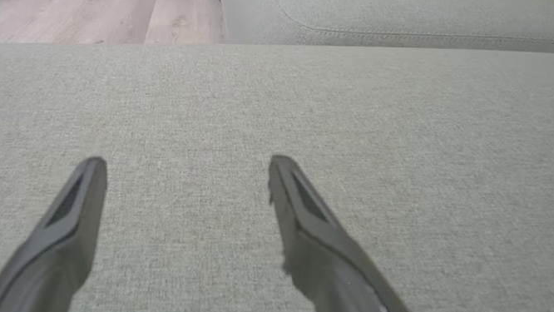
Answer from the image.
Point (365,273) appears at a camera distance of 8 centimeters.
Of the pair point (511,178) and point (156,63), the one farther out is point (156,63).
The distance from the camera to point (310,130) is 26 centimeters.
